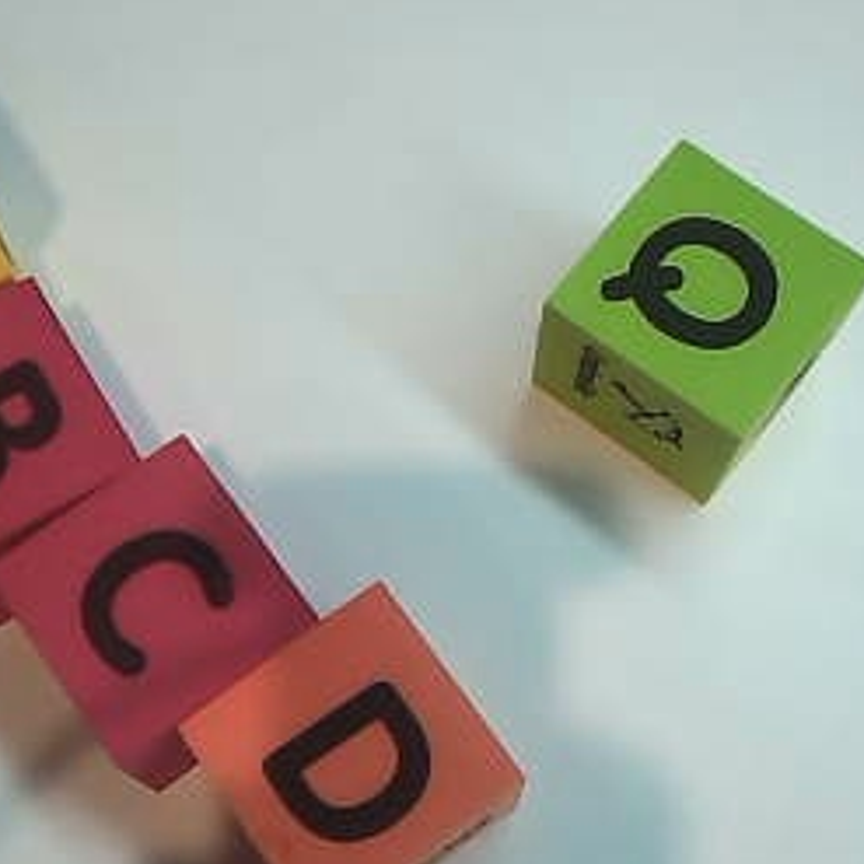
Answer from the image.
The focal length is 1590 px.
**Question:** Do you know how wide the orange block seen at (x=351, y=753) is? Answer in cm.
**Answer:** 5.1 centimeters

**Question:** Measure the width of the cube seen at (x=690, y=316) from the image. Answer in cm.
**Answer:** 5.1 centimeters

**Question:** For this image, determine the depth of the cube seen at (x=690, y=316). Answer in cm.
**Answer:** 33.9 centimeters

